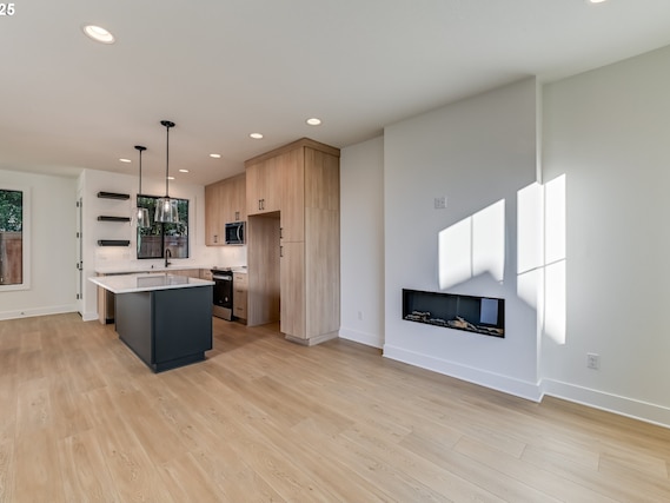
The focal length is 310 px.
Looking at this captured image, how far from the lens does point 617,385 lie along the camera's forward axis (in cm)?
242

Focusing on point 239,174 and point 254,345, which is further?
point 239,174

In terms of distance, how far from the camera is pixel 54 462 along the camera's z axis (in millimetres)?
1897

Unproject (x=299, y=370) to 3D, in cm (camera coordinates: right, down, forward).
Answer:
(-38, 127, 331)

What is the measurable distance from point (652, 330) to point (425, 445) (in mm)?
1929

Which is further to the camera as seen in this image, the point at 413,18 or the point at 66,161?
the point at 66,161

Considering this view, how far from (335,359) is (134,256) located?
4.85m

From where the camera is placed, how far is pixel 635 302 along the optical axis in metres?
2.36

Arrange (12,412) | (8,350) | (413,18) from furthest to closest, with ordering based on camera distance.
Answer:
(8,350)
(12,412)
(413,18)

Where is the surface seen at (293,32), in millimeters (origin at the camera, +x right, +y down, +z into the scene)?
(-273, -1444, 2035)

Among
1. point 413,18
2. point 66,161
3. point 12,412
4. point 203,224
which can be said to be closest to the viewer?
point 413,18

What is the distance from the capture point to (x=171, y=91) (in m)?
2.77

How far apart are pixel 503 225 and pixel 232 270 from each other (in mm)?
4404

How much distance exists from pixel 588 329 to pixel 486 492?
172 centimetres

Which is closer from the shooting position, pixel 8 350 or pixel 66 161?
pixel 8 350

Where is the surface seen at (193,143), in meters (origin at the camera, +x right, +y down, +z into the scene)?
(-1.90, -1.46, 4.17)

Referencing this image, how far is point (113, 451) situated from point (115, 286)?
170 cm

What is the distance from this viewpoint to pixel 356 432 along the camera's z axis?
2187mm

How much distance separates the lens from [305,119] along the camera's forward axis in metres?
3.44

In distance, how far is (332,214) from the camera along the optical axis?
14.5 ft

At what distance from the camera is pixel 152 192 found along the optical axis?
20.7 feet

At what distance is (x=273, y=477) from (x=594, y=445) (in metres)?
2.07

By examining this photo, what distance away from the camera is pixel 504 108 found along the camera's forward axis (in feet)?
9.05
